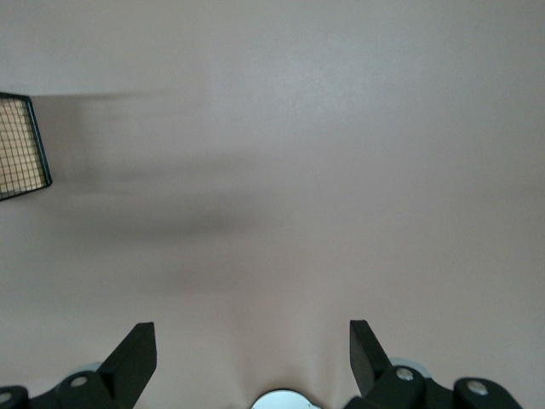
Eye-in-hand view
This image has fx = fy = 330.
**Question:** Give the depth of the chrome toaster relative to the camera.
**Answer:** There isn't a chrome toaster in this view.

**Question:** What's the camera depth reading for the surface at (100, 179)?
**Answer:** It's about 607 mm away.

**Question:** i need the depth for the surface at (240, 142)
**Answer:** Roughly 596 mm from the viewpoint.

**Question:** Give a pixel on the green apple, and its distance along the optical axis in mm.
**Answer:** I don't see the green apple anywhere in the frame.

